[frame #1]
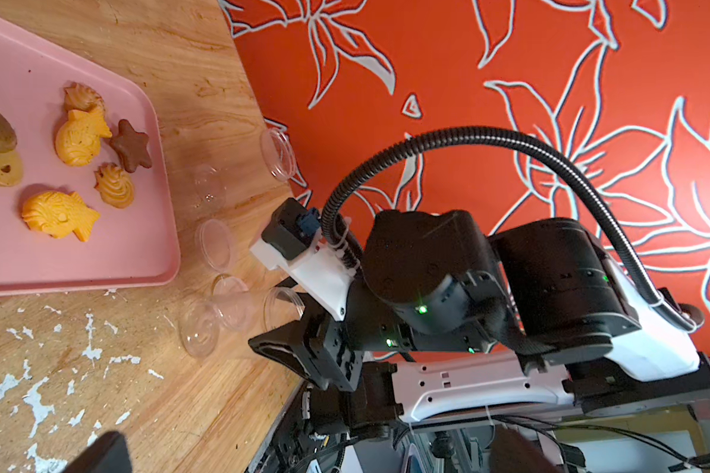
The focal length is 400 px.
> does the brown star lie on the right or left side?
Left
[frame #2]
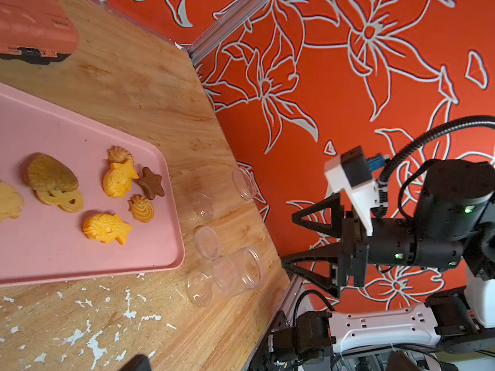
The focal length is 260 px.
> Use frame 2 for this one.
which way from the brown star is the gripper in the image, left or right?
Right
